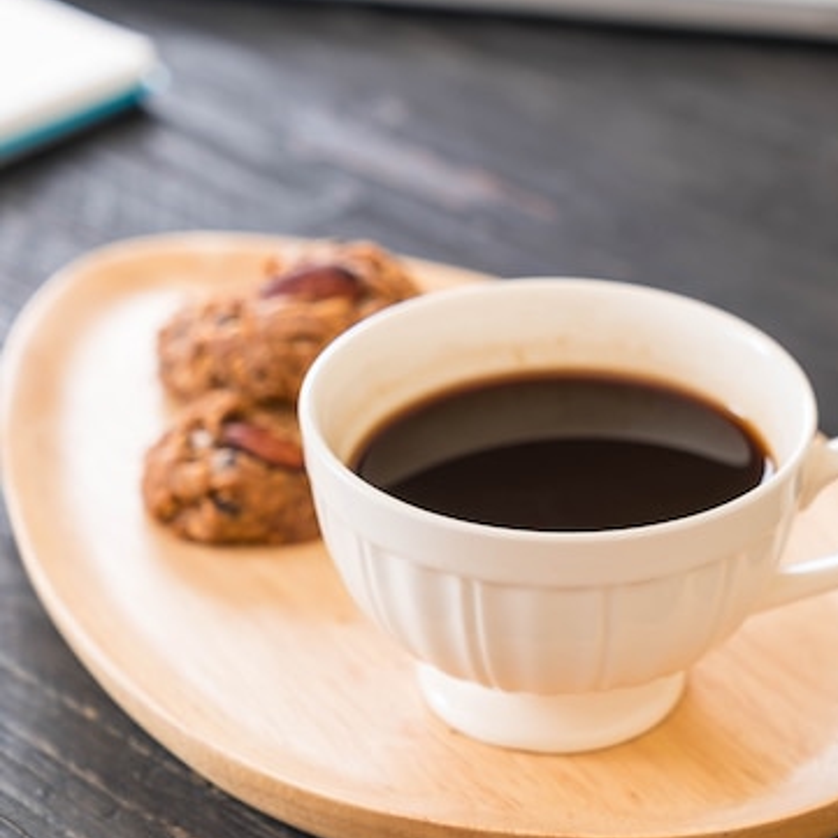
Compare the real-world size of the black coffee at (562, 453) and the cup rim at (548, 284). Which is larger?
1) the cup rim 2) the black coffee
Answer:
1
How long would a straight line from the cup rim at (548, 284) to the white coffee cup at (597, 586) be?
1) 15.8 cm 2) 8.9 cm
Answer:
2
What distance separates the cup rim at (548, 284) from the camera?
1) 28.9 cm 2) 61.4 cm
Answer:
2
